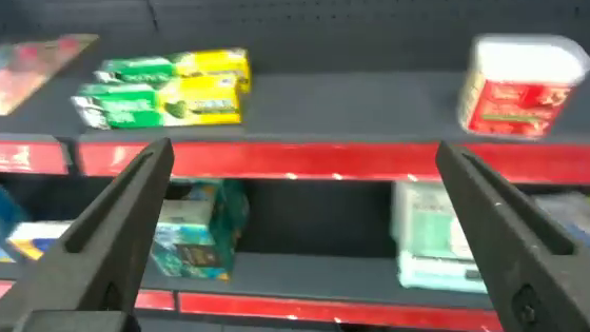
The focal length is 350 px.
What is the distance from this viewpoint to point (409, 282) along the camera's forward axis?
2.146 ft

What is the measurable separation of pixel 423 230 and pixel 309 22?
0.431 metres

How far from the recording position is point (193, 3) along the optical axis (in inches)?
21.71

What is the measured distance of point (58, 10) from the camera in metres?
0.570

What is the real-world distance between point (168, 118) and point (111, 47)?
258mm

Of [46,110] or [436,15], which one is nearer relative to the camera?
[46,110]

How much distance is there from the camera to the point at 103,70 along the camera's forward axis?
41.8cm

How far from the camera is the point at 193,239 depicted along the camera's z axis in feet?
1.893

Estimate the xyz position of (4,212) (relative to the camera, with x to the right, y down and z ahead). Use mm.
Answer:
(-588, 94, 673)

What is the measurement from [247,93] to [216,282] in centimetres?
41.1

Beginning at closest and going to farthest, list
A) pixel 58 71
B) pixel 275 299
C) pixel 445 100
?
pixel 445 100, pixel 58 71, pixel 275 299

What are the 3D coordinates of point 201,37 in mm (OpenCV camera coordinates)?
(-151, -210, 557)

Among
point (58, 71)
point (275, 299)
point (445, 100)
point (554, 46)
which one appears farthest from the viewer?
point (275, 299)

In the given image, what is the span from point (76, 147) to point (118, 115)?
0.208 ft

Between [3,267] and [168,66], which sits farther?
[3,267]

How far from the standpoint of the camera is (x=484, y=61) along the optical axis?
33.2cm

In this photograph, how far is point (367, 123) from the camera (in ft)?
1.250

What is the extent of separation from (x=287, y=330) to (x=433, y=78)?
79.3 centimetres

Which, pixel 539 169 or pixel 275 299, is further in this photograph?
pixel 275 299

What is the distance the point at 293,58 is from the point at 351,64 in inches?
3.27

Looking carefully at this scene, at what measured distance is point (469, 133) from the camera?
1.193 ft

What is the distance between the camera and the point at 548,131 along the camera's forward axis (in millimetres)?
350

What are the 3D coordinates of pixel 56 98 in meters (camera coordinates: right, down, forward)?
(-0.318, -0.090, 0.446)
